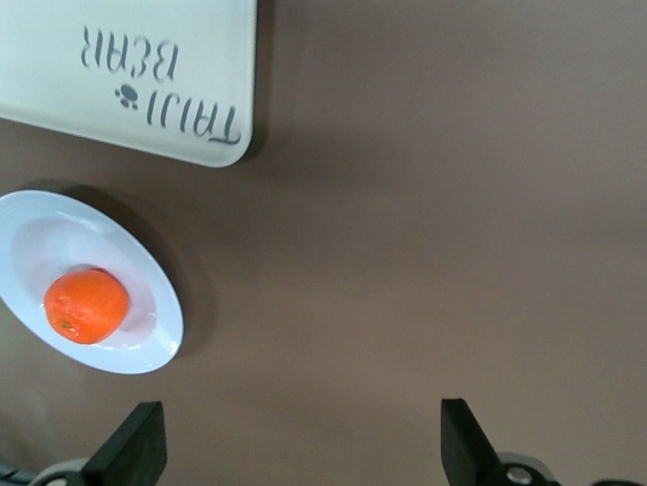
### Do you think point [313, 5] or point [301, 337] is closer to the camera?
point [313, 5]

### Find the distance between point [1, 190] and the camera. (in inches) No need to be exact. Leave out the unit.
18

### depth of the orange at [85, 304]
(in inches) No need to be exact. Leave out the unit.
17

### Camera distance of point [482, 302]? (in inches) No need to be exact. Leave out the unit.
15

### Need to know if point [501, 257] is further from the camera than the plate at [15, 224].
No

